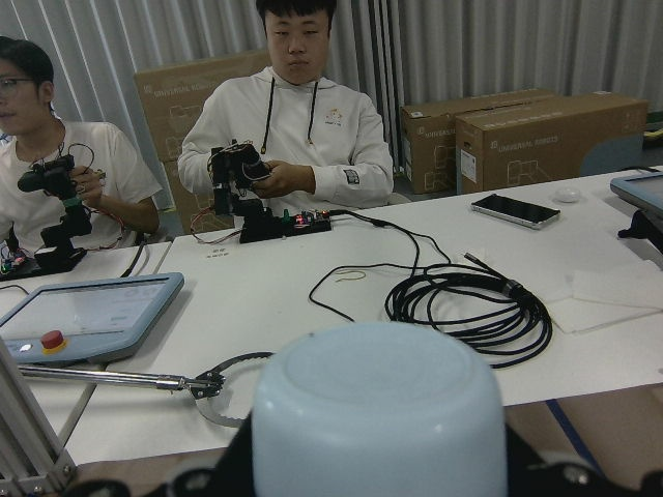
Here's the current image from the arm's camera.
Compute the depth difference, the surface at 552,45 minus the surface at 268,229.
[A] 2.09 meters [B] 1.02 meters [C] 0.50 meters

A

